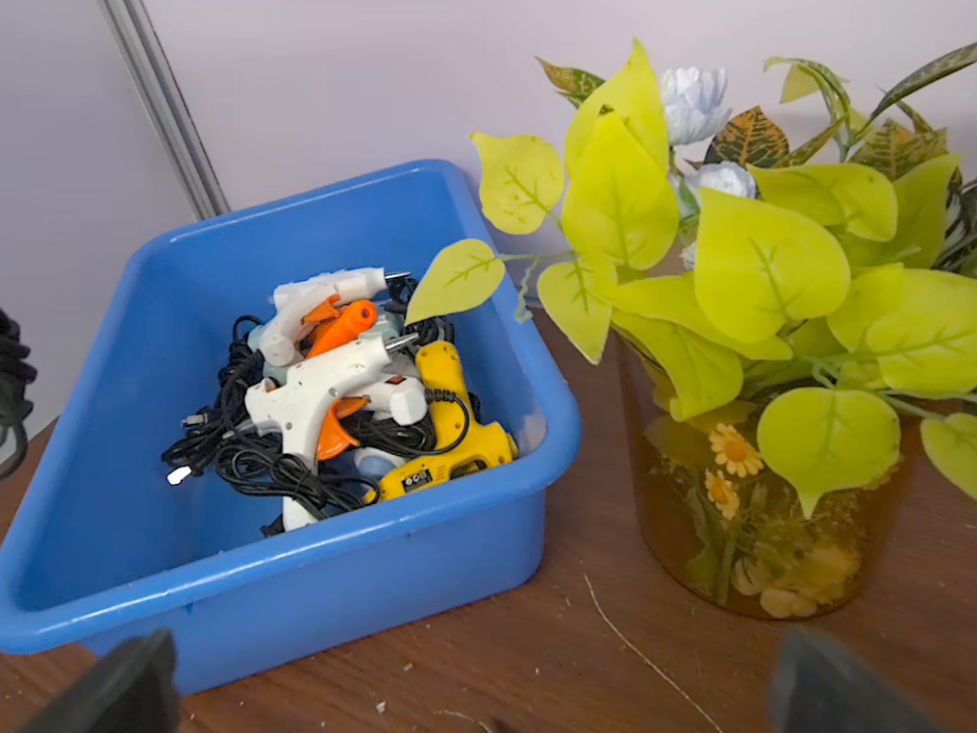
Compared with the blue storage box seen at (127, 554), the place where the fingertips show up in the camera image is lower.
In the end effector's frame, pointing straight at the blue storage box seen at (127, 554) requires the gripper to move down.
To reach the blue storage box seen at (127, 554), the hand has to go left.
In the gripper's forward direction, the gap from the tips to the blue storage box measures 24 cm.
